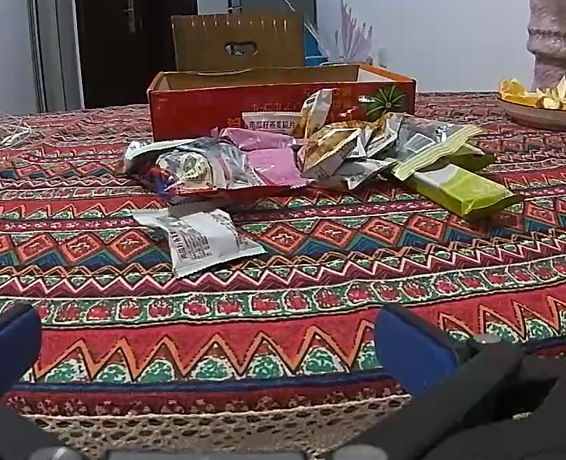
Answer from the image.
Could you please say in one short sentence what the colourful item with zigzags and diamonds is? It is a patterned tablecloth.
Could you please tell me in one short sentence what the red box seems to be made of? The red box seems to be made of cardboard.
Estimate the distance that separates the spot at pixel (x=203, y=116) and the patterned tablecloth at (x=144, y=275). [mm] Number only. 327
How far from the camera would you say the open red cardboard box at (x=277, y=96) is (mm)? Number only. 604
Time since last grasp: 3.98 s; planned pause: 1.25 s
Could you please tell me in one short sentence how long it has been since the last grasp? It has been 3.98 s since the last grasp.
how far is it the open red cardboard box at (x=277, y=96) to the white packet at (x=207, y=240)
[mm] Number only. 320
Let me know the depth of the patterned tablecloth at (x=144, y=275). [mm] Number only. 317
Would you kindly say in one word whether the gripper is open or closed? Open
